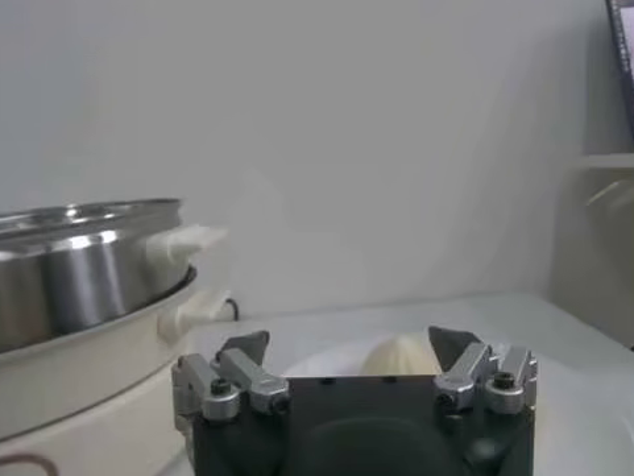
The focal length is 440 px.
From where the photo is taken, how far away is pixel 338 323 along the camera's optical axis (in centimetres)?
67.7

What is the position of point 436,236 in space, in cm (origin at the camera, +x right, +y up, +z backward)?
(21.2, 0.2, -75.6)

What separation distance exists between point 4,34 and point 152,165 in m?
0.262

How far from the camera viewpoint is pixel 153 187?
699 mm

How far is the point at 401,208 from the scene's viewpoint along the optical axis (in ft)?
2.438

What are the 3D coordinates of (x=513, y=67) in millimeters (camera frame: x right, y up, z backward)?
(334, 289, -722)

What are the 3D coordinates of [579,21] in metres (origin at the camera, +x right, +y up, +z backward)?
(0.450, 0.370, -0.720)

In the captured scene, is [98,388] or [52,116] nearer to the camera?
[98,388]

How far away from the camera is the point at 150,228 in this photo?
37.0 cm

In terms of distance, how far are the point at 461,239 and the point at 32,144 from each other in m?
0.707

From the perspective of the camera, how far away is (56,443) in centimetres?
29.9

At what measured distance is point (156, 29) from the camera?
2.158 ft

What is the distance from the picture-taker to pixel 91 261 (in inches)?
12.34

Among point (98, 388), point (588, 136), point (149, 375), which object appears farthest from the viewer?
point (588, 136)

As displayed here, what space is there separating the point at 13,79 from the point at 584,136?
3.043 feet

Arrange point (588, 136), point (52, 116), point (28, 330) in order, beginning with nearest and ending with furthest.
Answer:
point (28, 330)
point (52, 116)
point (588, 136)

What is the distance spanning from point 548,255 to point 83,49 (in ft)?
2.762

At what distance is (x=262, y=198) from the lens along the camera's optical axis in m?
0.717

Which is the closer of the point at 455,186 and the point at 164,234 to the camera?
the point at 164,234

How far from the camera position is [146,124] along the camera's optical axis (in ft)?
2.238

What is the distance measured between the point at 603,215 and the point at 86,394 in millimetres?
855

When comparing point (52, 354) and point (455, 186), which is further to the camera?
point (455, 186)

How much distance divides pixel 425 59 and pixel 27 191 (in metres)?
0.660
